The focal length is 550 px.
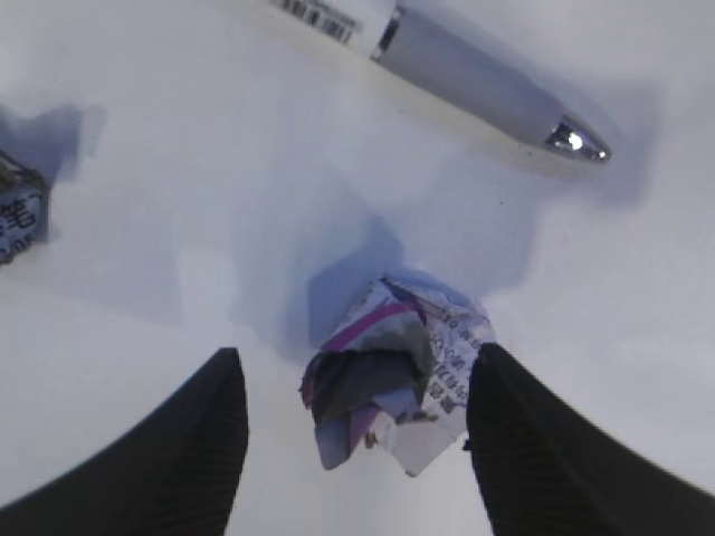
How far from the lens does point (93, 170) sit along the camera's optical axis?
12.5 centimetres

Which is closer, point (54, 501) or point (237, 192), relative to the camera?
point (54, 501)

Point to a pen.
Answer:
(480,84)

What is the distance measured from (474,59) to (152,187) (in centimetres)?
7.6

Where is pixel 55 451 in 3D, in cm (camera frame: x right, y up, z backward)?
(-8.6, -5.8, -15.6)

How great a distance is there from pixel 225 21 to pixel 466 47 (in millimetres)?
49

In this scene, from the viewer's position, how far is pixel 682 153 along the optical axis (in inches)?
4.97

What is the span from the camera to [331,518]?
16.8 centimetres

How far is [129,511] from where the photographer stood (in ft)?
0.207

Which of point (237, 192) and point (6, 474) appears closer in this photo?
point (237, 192)

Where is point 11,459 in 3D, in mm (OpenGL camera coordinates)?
(-99, -61, -157)

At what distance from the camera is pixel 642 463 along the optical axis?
7.5 cm

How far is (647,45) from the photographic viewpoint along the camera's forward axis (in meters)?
0.117

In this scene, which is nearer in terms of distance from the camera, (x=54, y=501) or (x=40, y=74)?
(x=54, y=501)

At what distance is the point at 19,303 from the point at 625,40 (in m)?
0.153

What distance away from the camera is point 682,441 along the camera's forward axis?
15.9 centimetres

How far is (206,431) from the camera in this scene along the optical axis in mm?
89

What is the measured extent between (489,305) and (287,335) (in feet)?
0.173
